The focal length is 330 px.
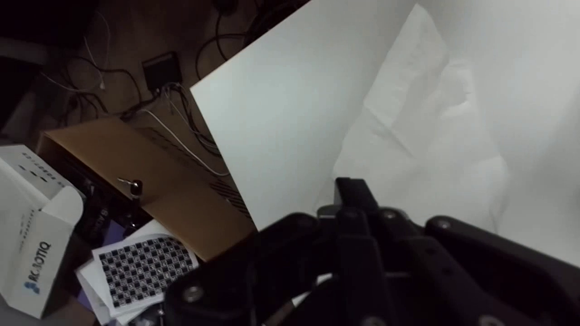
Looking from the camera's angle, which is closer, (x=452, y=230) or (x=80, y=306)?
(x=452, y=230)

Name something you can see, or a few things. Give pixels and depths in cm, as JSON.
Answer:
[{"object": "white carton", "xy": [36, 236], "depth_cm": 102.4}, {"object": "sheet", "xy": [147, 272], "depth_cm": 104.0}]

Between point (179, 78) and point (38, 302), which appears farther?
point (179, 78)

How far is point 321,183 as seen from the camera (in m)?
0.54

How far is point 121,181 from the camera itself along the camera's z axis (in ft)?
3.38

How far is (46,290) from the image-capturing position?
3.574ft

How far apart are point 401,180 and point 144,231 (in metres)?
0.86

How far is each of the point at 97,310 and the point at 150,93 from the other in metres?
0.94

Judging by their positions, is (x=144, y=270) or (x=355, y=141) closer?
(x=355, y=141)

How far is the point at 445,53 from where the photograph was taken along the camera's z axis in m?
0.44

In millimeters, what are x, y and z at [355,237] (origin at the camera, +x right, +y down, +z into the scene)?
(20, 23, 105)

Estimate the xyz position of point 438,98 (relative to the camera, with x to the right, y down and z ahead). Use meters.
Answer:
(0.200, -0.090, 0.451)

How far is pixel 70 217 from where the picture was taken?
1.03m

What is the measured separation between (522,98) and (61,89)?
2060 millimetres

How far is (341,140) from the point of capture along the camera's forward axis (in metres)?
0.51

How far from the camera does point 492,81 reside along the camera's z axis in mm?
428

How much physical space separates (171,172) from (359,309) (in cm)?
125.0

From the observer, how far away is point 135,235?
1.05 meters
